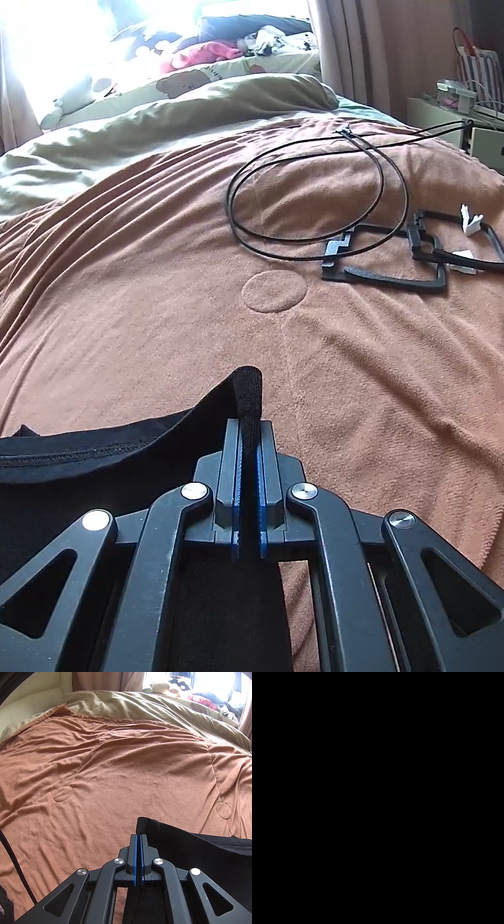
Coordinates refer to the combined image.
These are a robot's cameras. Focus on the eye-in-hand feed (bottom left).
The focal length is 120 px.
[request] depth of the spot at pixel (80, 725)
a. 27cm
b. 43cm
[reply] b.
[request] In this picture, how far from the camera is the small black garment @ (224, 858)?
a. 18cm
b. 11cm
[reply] b.
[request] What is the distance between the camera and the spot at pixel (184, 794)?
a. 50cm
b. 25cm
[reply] b.
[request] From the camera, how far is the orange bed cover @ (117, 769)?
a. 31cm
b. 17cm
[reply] a.
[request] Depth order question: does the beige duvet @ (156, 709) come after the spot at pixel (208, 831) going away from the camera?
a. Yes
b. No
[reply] a.
